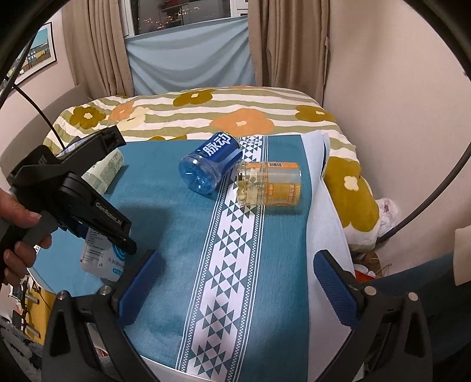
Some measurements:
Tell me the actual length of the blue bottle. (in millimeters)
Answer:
about 89 millimetres
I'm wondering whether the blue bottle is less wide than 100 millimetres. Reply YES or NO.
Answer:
YES
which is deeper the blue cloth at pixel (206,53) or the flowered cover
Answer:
the blue cloth
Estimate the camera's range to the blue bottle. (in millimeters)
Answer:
about 207 millimetres
